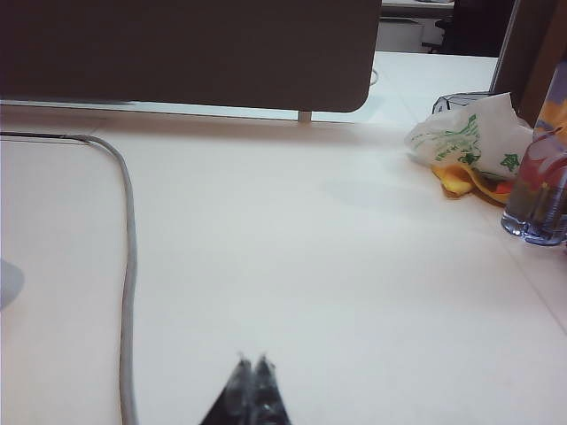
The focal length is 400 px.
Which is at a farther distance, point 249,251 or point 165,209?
point 165,209

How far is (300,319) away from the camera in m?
0.30

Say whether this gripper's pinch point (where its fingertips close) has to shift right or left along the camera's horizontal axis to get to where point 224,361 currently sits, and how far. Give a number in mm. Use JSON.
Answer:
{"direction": "left", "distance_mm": 33}

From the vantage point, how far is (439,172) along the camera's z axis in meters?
0.50

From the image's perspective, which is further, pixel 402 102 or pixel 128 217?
pixel 402 102

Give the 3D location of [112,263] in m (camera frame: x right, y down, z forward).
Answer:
(-0.151, 0.045, 0.348)

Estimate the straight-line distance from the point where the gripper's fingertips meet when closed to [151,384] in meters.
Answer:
0.18

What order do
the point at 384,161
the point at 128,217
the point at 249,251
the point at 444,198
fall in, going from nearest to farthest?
the point at 249,251 → the point at 128,217 → the point at 444,198 → the point at 384,161

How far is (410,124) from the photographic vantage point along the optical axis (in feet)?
2.23

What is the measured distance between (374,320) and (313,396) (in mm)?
79

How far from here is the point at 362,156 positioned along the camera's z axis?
0.56 m

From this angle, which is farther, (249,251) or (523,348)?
(249,251)

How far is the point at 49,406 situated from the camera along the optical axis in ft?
0.77

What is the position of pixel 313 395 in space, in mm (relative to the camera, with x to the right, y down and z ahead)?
(15, 112, 245)

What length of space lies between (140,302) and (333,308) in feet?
0.48

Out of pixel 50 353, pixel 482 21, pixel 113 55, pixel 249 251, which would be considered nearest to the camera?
pixel 50 353

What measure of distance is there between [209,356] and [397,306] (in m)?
0.14

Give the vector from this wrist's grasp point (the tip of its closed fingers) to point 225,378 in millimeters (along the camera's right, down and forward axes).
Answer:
(-31, 68, 158)

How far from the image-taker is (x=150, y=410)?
23.4cm

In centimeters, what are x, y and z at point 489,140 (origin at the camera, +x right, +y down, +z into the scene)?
(22.1, -7.8, 44.6)

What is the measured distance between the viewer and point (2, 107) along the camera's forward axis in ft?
2.31

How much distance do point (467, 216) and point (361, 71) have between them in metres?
0.28

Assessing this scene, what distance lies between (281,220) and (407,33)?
3198mm

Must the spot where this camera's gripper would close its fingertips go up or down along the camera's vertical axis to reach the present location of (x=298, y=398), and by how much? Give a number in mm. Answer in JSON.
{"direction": "down", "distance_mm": 76}

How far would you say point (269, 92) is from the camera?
0.62 meters

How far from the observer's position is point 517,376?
26.0 centimetres
